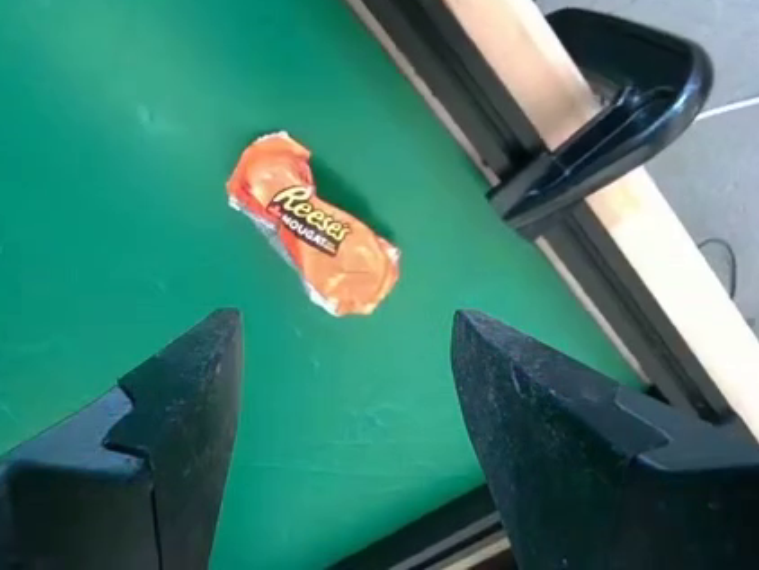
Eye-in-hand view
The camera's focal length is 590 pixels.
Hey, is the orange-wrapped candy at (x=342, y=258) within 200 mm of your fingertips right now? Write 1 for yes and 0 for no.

1

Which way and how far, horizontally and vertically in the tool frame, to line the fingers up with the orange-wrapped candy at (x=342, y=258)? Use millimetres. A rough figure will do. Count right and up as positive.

[+3, -25]

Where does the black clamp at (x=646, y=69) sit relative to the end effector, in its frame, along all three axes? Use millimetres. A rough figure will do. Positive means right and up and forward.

[+105, +42, +108]

